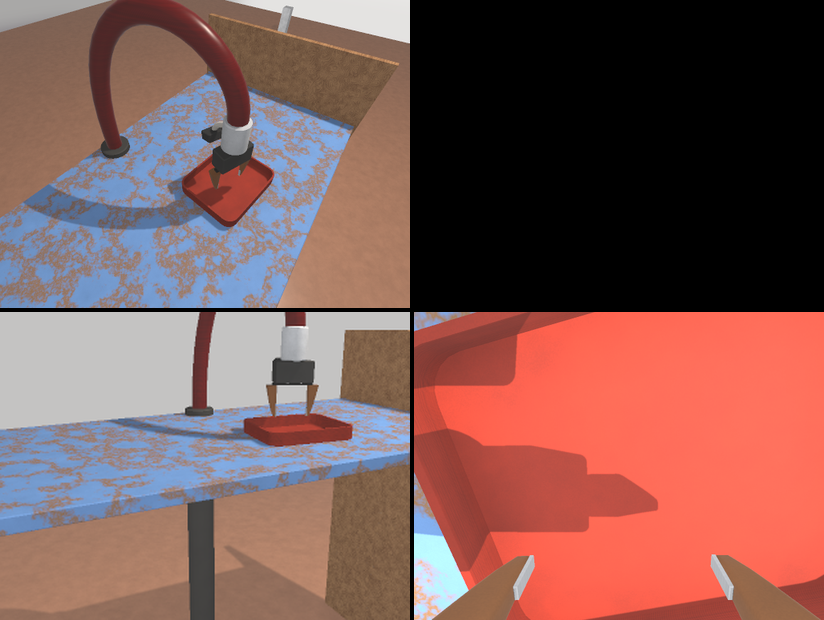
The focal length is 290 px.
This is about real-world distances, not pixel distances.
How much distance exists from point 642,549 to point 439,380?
14.8cm

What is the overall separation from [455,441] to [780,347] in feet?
0.580

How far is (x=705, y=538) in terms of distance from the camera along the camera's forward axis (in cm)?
17.4

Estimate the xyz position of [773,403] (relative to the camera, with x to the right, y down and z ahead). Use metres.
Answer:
(0.079, -0.032, 0.152)

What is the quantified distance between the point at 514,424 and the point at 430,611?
0.150 meters

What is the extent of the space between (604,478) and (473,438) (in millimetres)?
77

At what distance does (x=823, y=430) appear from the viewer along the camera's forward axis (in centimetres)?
15.5

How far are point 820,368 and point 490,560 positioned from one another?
20.6 cm

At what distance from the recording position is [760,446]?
0.158 m

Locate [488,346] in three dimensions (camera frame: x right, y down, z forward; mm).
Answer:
(-66, -60, 147)

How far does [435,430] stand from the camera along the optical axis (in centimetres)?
14.8

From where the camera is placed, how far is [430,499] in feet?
0.453

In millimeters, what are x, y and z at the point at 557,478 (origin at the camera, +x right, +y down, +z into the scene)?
(-35, 7, 165)

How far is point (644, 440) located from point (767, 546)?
99 mm

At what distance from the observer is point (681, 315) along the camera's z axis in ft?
0.464

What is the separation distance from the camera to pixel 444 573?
18.8 centimetres

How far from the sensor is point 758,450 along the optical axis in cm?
15.9

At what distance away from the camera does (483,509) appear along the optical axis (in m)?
0.172
